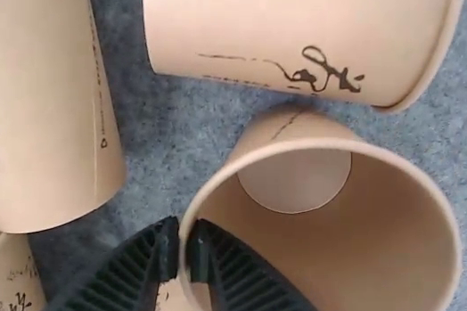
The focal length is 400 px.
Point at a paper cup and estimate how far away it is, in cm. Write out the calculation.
Position in the image: (348, 27)
Opposite edges: (145, 31), (454, 31)
Size in pixels = 454 - 145 = 309 px
True size ≈ 8.7 cm
Distance = focal length * true size / size in pixels = 400 * 8.7 / 309 = 11.3 cm
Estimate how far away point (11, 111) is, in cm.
11.3
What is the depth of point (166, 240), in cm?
11.8
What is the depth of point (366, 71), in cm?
12.3
